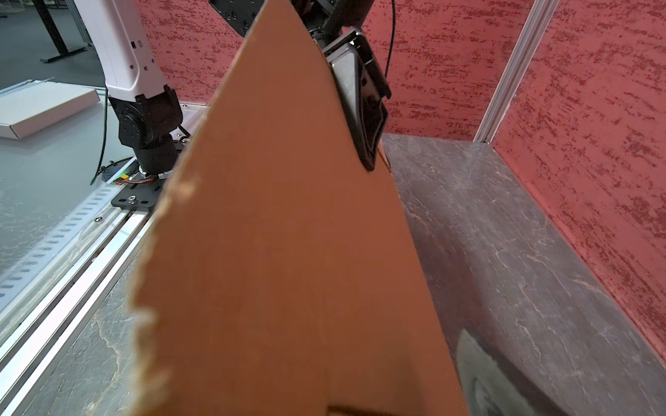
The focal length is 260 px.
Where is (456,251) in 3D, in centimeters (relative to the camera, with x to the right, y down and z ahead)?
(20.7, 6.6, 43.1)

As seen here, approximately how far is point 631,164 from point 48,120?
1.11 meters

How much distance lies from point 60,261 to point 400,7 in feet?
2.48

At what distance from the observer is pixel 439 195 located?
1.744ft

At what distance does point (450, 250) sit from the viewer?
1.416 feet

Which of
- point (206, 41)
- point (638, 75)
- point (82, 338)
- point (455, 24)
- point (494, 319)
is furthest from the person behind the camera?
point (206, 41)

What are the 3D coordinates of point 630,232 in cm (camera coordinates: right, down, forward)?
(46.0, 3.6, 38.7)

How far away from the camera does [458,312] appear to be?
13.99 inches

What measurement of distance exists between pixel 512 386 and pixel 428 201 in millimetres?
475

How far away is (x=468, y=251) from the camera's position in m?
0.43

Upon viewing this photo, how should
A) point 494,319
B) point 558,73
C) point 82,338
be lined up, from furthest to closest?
point 558,73 > point 494,319 > point 82,338

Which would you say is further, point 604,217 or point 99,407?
point 604,217

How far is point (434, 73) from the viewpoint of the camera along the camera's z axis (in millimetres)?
665

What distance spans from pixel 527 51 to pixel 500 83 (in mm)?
84

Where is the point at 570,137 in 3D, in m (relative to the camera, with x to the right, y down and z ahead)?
(0.472, -0.133, 0.495)

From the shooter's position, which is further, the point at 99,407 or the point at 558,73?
the point at 558,73

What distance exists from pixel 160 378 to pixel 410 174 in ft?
1.92

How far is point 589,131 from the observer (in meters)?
0.46

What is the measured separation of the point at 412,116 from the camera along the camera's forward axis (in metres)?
0.74

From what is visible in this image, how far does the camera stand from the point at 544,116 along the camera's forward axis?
21.99 inches

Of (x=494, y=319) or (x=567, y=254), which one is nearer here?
(x=494, y=319)

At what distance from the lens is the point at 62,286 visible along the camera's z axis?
342mm

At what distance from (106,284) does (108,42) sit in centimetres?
29.1
